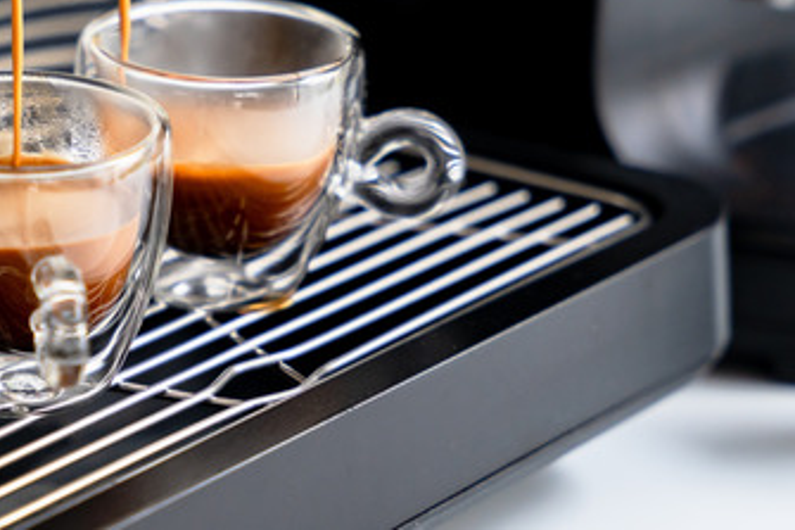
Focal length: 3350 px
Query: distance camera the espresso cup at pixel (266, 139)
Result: about 30.5 inches
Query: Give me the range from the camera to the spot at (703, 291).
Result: about 32.2 inches
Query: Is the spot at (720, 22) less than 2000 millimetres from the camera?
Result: yes
